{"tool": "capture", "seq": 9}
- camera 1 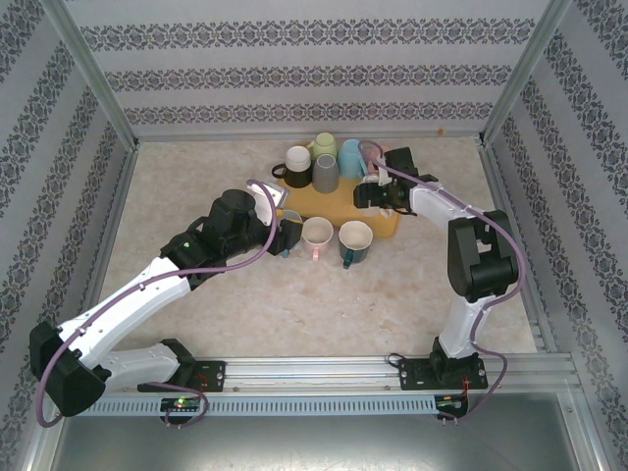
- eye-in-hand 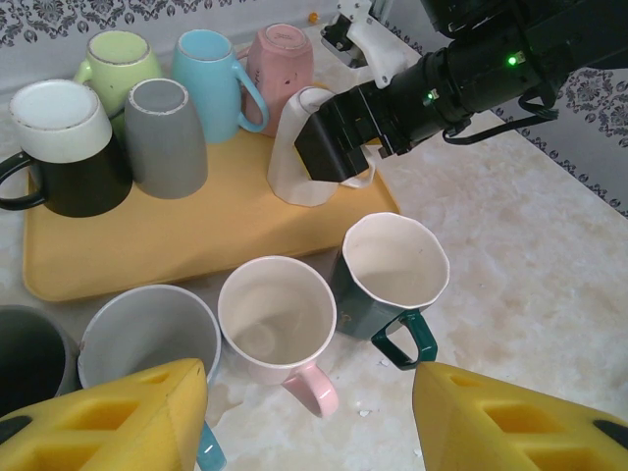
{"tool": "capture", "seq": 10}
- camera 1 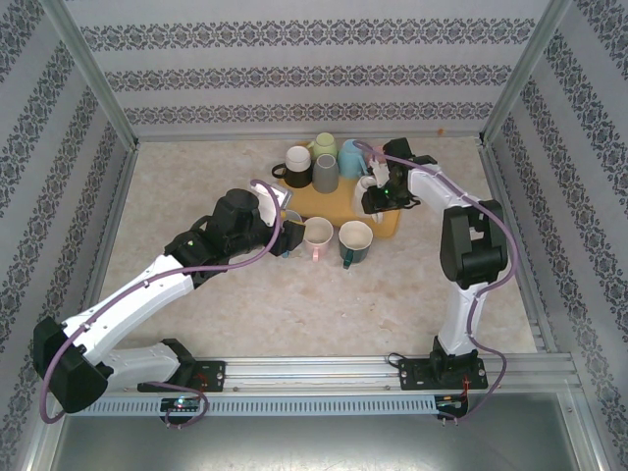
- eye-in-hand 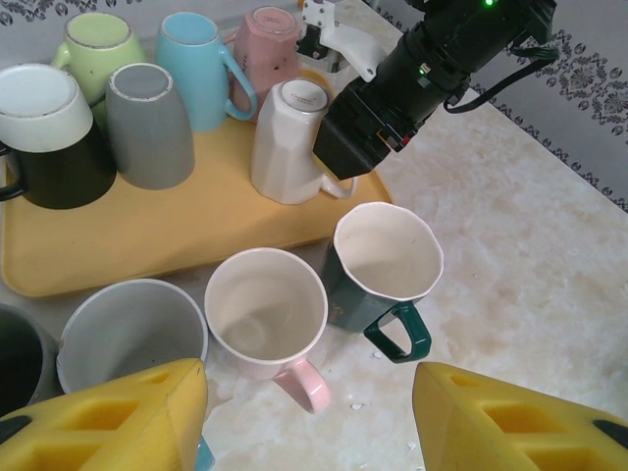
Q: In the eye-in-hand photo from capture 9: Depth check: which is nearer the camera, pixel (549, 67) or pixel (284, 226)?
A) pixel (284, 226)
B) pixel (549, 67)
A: B)
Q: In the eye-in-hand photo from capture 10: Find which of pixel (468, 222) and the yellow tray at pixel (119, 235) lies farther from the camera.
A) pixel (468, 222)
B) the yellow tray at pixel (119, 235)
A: A)
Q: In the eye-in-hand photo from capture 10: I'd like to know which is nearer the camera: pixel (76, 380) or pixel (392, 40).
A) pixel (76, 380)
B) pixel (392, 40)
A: A)
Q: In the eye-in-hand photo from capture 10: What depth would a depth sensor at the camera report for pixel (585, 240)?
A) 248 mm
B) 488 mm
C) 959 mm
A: B)
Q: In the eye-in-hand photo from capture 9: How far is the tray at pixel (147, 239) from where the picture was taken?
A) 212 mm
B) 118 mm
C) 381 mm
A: C)
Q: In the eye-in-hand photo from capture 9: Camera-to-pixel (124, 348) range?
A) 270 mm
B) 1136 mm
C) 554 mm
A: A)
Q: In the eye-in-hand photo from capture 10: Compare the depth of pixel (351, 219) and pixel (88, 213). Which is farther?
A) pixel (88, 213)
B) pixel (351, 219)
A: A)
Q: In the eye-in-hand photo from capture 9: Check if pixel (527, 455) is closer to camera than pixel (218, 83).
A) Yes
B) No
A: A)
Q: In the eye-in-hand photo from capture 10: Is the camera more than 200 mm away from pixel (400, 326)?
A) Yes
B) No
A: A)
